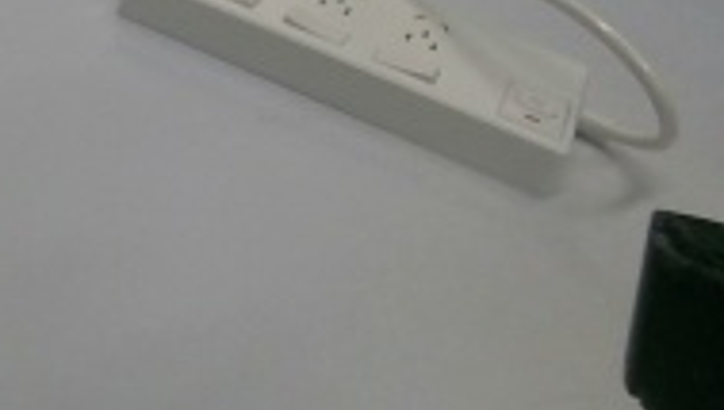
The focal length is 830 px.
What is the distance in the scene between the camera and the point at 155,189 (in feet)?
1.008

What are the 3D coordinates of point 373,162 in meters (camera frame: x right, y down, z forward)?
(0.003, -0.018, 0.362)

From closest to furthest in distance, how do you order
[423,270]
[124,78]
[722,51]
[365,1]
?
[423,270]
[124,78]
[365,1]
[722,51]

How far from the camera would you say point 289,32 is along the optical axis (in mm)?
373

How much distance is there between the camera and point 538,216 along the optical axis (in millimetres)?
368

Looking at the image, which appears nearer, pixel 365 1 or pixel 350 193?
pixel 350 193

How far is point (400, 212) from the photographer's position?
1.123 feet

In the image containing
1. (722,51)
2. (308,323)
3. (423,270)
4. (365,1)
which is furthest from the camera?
(722,51)

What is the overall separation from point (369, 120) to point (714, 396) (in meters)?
0.297

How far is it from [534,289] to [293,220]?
94 millimetres

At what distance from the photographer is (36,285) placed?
25.6 cm

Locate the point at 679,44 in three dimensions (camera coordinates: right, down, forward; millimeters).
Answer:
(184, -96, 545)

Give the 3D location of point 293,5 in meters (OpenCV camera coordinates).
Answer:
(-0.034, -0.093, 0.392)

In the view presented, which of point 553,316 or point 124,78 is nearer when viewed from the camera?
point 553,316

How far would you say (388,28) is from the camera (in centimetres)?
40.1

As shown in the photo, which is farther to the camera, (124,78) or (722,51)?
(722,51)

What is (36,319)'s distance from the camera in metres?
0.246

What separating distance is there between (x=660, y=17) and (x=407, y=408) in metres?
0.387

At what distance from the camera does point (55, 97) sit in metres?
0.329

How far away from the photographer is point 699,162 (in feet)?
1.449

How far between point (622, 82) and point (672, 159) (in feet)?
0.219

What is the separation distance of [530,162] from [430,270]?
78mm

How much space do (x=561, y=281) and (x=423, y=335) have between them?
72mm
